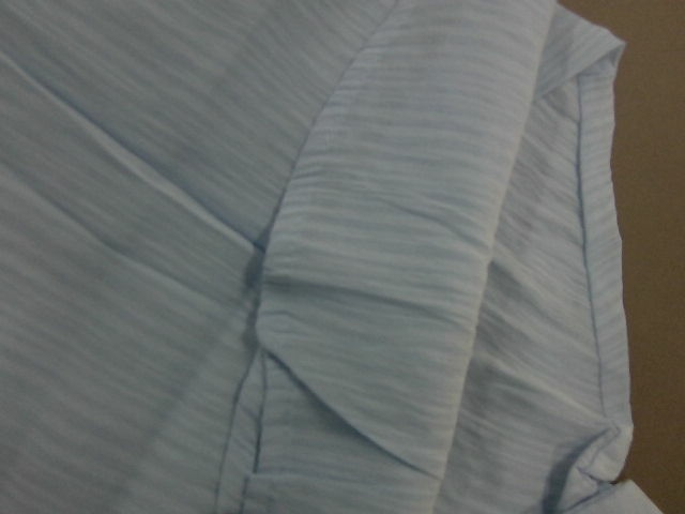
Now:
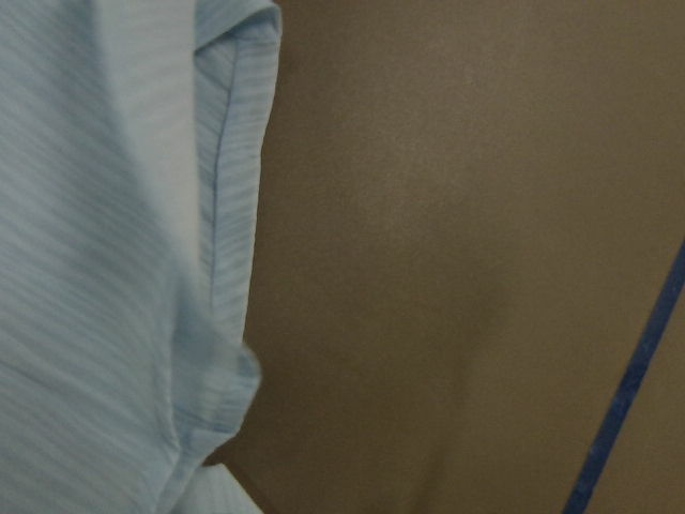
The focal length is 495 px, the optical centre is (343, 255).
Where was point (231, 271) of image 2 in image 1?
[606, 291]
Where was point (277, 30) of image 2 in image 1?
[614, 65]
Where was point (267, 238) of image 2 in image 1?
[627, 258]
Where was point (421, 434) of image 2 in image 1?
out of view
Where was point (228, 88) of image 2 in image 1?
[578, 121]
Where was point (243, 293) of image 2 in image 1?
[618, 312]
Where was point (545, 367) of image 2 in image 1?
out of view
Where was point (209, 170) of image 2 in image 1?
[574, 198]
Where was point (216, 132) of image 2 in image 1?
[573, 161]
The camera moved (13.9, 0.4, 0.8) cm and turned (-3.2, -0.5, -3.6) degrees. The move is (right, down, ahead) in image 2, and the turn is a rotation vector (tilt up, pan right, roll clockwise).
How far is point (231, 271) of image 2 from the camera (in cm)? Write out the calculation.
In image 1: (606, 291)
Lens distortion: small
Corrected for the turn = (606, 291) rotated by (3.2, 0.5, 3.6) degrees = (609, 280)
Shift in x = 609 - 231 = 378 px
Pixels from centre = 609 - 343 = 266 px
Depth = (focal length * move right - pixels from centre * move ahead) / shift = (495 * 13.9 - 266 * 0.8) / 378 = (6880.5 - 212.8) / 378 = 6667.7 / 378 = 17.6 cm
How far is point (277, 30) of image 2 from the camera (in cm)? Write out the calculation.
In image 1: (614, 65)
Lens distortion: small
Corrected for the turn = (614, 65) rotated by (3.2, 0.5, 3.6) degrees = (638, 50)
Shift in x = 638 - 277 = 361 px
Pixels from centre = 638 - 343 = 295 px
Depth = (focal length * move right - pixels from centre * move ahead) / shift = (495 * 13.9 - 295 * 0.8) / 361 = (6880.5 - 236) / 361 = 6644.5 / 361 = 18.4 cm
